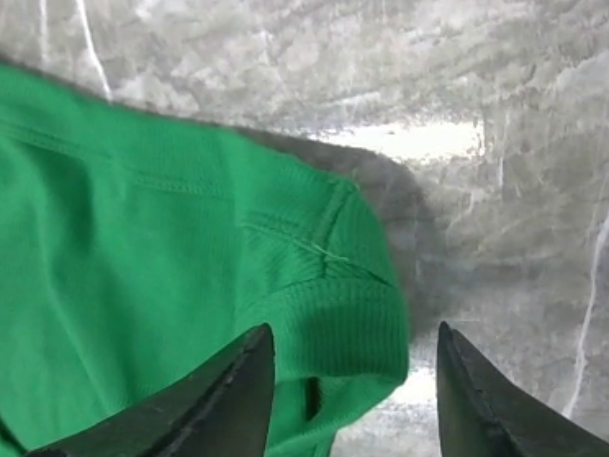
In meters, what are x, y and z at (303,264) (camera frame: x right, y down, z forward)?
(0.000, 0.010, 0.171)

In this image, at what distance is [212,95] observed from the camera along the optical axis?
0.706 feet

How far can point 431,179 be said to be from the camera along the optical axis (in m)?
0.19

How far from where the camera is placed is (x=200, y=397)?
0.332ft

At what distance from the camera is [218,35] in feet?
0.69

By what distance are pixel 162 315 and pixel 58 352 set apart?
2.09 inches

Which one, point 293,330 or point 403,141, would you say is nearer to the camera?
point 293,330

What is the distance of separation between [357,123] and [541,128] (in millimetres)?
54

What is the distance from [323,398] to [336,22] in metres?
0.11

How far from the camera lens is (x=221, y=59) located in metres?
0.21

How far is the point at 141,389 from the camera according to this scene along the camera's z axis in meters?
0.24

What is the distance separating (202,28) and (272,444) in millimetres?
133

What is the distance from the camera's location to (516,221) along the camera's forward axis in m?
0.18

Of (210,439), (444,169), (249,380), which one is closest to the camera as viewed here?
(210,439)

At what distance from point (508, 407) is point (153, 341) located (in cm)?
16.7

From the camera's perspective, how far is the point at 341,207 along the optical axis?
17.5 centimetres

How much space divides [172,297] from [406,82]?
0.360 feet

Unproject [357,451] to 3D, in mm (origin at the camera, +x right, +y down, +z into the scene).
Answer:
(18, 75, 211)

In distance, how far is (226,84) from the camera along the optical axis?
0.21 metres

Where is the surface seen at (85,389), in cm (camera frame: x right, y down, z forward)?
(-8.3, 6.2, 25.2)

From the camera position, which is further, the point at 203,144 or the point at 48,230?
the point at 48,230

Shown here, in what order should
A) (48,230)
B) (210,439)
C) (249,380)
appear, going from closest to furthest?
(210,439) < (249,380) < (48,230)

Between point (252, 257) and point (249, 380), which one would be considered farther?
point (252, 257)
